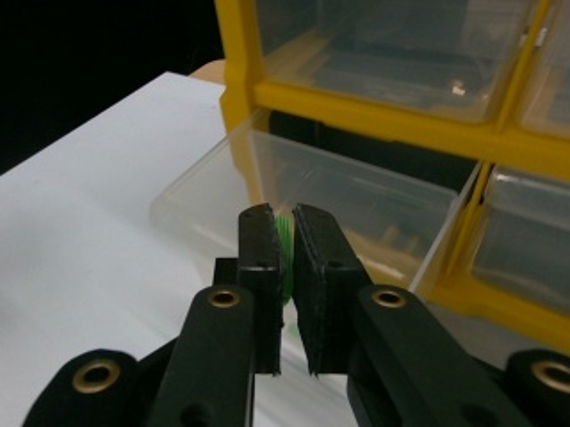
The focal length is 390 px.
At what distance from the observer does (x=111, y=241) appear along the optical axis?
1.000ft

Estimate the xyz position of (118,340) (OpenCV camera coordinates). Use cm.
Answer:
(-10.8, 8.3, 24.1)

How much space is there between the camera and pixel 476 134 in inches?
6.34

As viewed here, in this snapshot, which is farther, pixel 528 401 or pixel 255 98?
pixel 255 98

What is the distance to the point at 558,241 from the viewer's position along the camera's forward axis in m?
0.186

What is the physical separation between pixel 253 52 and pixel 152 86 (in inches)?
13.62

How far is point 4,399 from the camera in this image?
0.219 meters

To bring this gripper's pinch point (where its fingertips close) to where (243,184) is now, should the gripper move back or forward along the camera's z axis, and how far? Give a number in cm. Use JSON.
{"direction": "forward", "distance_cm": 9.1}

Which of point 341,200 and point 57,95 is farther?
point 57,95

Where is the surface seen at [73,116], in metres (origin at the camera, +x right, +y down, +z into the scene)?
(-0.630, -0.290, 1.097)

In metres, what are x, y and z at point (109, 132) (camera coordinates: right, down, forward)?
(-0.200, -0.093, 0.423)

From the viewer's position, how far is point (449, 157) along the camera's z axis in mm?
180

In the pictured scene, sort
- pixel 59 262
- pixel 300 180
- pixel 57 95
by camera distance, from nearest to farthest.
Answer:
pixel 300 180, pixel 59 262, pixel 57 95

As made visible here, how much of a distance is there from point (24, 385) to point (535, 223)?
11.63 inches

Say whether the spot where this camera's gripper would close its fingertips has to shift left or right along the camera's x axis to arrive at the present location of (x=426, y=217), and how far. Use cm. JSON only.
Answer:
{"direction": "right", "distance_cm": 6.3}

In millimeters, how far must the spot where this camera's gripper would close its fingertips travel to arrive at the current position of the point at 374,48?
104

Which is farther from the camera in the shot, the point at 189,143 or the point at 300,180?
the point at 189,143

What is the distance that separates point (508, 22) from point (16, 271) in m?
0.346

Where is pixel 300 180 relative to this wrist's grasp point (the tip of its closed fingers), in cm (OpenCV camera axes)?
(0.9, -2.4, 9.2)

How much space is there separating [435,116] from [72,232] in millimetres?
291

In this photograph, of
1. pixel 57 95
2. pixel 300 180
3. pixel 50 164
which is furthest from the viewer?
pixel 57 95

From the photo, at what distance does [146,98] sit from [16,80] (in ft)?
2.300

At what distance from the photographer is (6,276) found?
287 mm

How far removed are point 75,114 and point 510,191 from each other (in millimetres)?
1210

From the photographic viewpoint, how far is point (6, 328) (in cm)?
25.4

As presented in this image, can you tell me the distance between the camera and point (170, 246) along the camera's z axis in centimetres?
29.5

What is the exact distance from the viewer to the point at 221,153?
200 millimetres
